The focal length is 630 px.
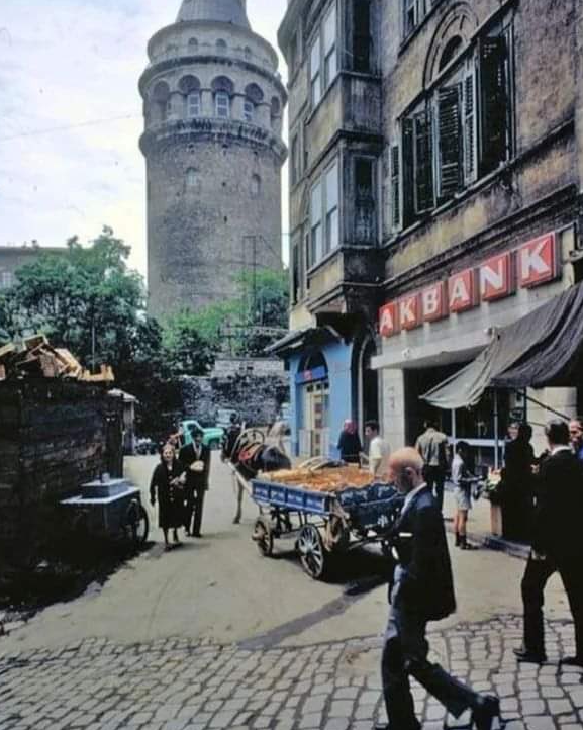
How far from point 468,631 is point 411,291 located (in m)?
10.0

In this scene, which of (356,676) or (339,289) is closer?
(356,676)

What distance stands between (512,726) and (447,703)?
0.55 meters

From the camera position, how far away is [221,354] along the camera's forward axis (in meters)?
39.7

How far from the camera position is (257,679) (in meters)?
5.39

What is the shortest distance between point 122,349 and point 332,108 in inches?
825

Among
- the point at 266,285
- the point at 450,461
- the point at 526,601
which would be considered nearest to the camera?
the point at 526,601

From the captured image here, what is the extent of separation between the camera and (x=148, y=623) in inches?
282

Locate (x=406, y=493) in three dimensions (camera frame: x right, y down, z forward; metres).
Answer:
(0.82, 0.91, 4.49)

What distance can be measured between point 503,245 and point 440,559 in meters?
8.59

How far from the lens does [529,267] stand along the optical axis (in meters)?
10.2

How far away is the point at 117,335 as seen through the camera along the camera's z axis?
33930 mm

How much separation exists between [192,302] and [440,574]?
1951 inches

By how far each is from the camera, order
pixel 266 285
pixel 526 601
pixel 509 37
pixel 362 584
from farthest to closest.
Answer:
1. pixel 266 285
2. pixel 509 37
3. pixel 362 584
4. pixel 526 601

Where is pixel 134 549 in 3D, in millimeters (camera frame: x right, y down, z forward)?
(-2587, 3046, 10628)

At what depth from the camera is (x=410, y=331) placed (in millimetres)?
14796

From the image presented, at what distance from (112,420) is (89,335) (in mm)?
21096

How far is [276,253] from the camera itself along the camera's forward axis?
55.9m

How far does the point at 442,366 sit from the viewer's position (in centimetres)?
1467

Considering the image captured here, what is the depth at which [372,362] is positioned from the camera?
53.9 feet

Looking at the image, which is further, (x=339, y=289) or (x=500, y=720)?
(x=339, y=289)

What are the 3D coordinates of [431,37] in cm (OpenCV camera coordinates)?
(317, -739, 1385)

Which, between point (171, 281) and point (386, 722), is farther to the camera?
point (171, 281)
